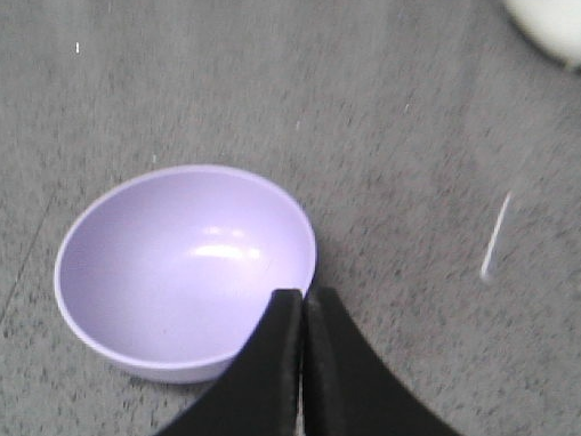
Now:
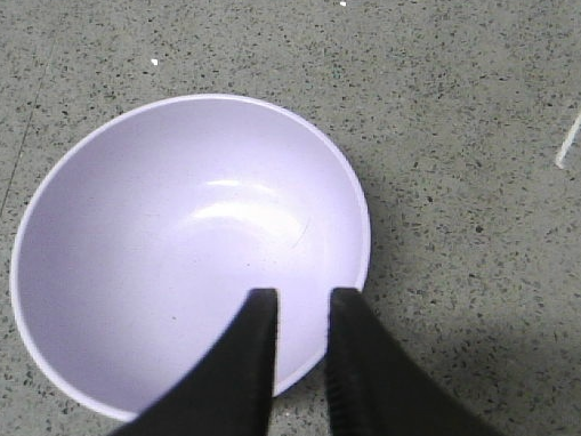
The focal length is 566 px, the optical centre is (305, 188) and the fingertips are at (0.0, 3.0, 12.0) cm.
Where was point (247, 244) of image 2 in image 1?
[223, 280]
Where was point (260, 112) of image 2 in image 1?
[240, 179]
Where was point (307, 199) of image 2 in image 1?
[271, 243]
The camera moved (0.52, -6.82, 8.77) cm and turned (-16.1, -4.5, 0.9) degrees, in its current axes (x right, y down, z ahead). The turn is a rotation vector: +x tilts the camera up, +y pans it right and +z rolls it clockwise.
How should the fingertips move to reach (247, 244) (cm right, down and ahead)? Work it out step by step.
Same point in image 1: (223, 280)
Lens distortion: small
Corrected for the turn = (223, 280) rotated by (16.1, 4.5, -0.9) degrees = (269, 121)
Parallax in y = 121 - 244 = -123 px
Pixels from centre = 121 - 188 = -67 px
Depth = (focal length × move down - pixels from centre × move ahead) / parallax = (566 × (-6.82) - (-67) × 8.77) / (-123) = (-3860.12 - (-587.59)) / (-123) = -3272.53 / (-123) = 26.6 cm
Right of the camera = (x - centre x) × depth / focal length = (247 - 305) × 26.6 / 566 = -2.7 cm
Down from the camera = (y - centre y) × depth / focal length = (244 - 188) × 26.6 / 566 = 2.6 cm
From the fingertips = (right, down, depth) - fingertips = (-2.7, 2.6, 26.6) - (0.0, 3.0, 12.0) = (-2.7, -0.4, 14.6) cm
Would the fingertips close on that exact spot? no
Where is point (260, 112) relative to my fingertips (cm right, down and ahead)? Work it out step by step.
Same point in image 1: (240, 179)
Lens distortion: small
Corrected for the turn = (240, 179) rotated by (16.1, 4.5, -0.9) degrees = (282, 16)
Parallax in y = 16 - 112 = -96 px
Pixels from centre = 16 - 188 = -172 px
Depth = (focal length × move down - pixels from centre × move ahead) / parallax = (566 × (-6.82) - (-172) × 8.77) / (-96) = (-3860.12 - (-1508.44)) / (-96) = -2351.68 / (-96) = 24.5 cm
Right of the camera = (x - centre x) × depth / focal length = (260 - 305) × 24.5 / 566 = -1.9 cm
Down from the camera = (y - centre y) × depth / focal length = (112 - 188) × 24.5 / 566 = -3.3 cm
From the fingertips = (right, down, depth) - fingertips = (-1.9, -3.3, 24.5) - (0.0, 3.0, 12.0) = (-1.9, -6.3, 12.5) cm
Would the fingertips close on that exact spot? no
